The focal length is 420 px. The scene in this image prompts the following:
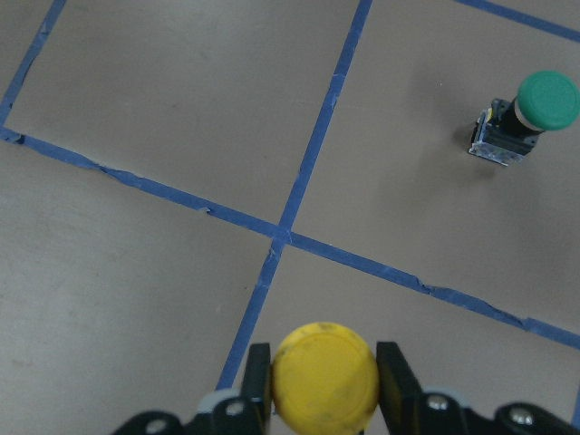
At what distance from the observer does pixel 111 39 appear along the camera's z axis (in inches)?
13.41

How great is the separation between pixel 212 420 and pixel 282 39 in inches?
12.01

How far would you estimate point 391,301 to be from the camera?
0.995ft

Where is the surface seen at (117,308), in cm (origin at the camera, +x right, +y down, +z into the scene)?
(-12.5, 6.5, 30.1)

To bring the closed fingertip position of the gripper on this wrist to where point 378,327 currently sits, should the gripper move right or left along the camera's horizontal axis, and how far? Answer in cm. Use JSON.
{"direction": "right", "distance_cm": 5.0}

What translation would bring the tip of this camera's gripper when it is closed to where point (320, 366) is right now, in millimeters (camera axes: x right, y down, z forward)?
(-2, -8, -20)

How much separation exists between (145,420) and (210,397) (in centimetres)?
20.1

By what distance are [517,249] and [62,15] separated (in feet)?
1.323

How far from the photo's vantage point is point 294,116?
329mm

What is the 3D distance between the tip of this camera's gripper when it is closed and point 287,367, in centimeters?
2.4

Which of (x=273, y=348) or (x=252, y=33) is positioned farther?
(x=252, y=33)

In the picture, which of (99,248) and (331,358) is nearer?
(331,358)

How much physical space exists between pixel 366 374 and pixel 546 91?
0.215 metres

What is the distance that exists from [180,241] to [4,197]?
0.454 ft

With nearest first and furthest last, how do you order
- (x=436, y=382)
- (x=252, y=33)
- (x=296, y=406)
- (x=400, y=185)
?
(x=296, y=406) → (x=436, y=382) → (x=400, y=185) → (x=252, y=33)

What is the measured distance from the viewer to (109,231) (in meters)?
0.312

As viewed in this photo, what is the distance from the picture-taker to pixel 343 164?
32.2 cm

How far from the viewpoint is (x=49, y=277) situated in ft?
1.002

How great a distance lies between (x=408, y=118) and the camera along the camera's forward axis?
329 millimetres

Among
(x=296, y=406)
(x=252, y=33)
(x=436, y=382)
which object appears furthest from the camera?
(x=252, y=33)

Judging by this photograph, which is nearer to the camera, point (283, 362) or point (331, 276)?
point (283, 362)

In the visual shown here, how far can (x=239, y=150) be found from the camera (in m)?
0.324

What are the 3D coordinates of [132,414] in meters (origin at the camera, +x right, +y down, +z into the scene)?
(-0.109, 0.135, 0.288)

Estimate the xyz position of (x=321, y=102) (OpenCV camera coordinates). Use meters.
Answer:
(0.023, -0.090, 0.331)

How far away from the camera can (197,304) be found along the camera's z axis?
0.302m

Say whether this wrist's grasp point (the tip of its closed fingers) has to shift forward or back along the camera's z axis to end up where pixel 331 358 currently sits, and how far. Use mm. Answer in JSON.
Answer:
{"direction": "back", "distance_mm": 19}

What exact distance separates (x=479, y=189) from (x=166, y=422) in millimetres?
285
